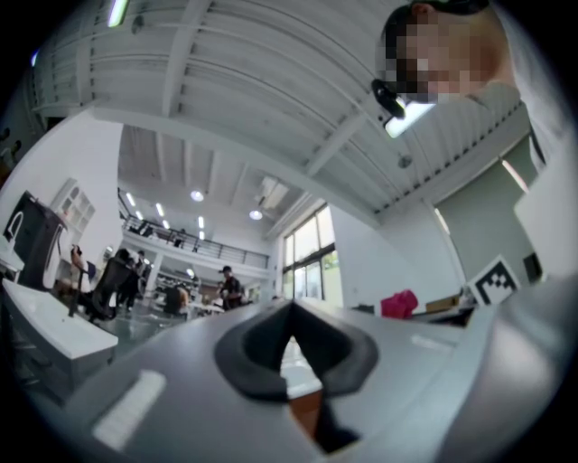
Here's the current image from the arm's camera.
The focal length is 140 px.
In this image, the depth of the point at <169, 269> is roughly 16.0 ft.
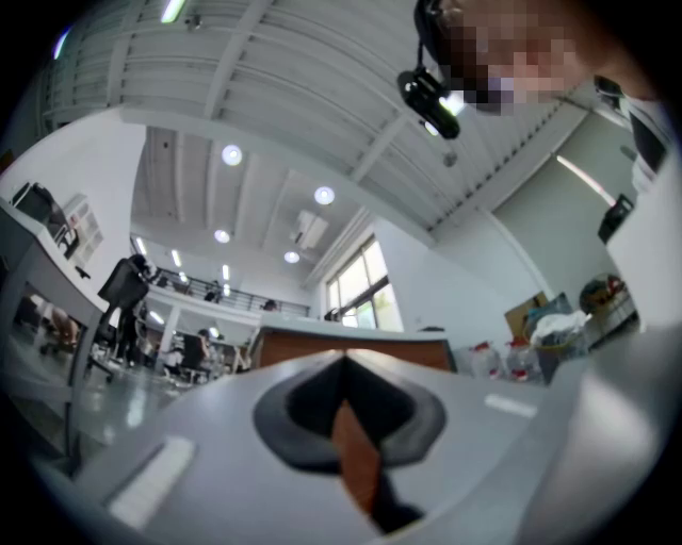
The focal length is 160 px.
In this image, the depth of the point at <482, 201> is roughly 6.6 ft.
